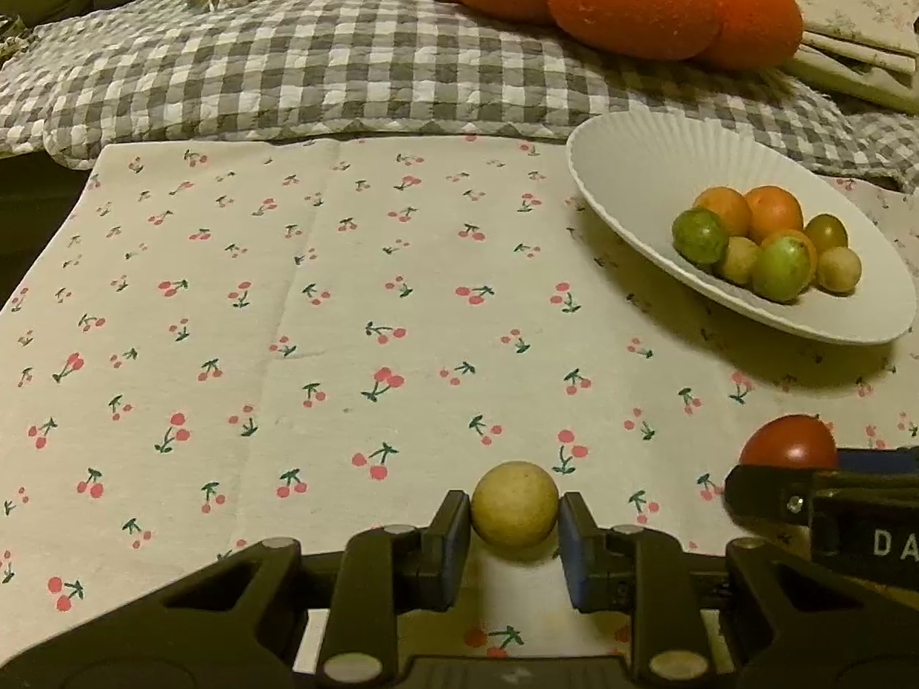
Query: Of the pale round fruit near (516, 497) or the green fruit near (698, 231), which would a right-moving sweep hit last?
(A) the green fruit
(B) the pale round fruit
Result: A
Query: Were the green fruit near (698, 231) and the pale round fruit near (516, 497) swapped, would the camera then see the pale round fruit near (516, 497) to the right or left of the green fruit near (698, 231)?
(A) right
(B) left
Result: A
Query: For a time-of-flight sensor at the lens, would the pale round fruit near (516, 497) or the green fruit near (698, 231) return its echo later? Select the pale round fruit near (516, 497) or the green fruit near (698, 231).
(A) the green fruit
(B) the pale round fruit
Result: A
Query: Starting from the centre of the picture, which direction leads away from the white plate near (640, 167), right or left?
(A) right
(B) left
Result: B
